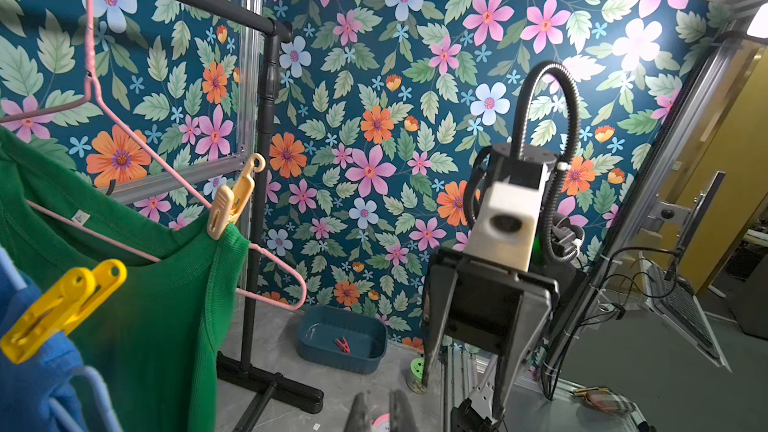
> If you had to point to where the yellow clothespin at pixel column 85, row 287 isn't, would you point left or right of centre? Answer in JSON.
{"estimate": "right"}
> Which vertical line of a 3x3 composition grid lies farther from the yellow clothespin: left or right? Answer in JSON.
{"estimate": "right"}
